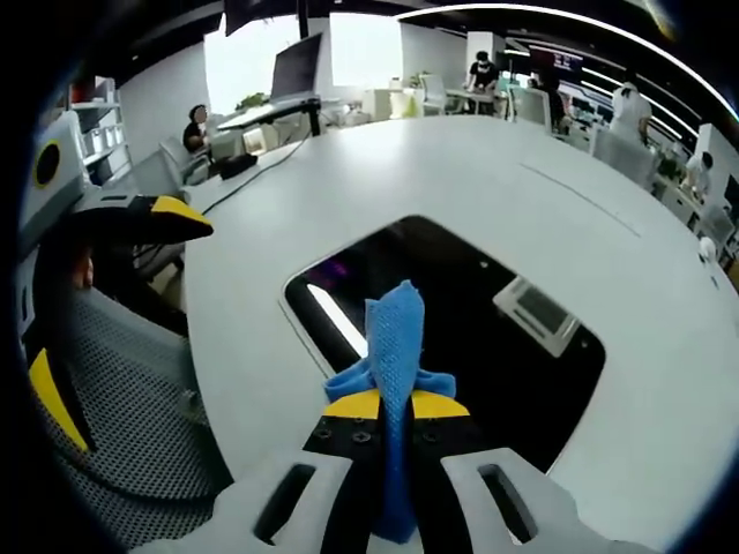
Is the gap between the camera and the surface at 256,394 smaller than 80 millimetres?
nope
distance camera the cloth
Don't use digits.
one hundred thirteen millimetres
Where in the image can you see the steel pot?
not in this picture
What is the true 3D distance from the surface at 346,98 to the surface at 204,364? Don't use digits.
five thousand twenty-six millimetres
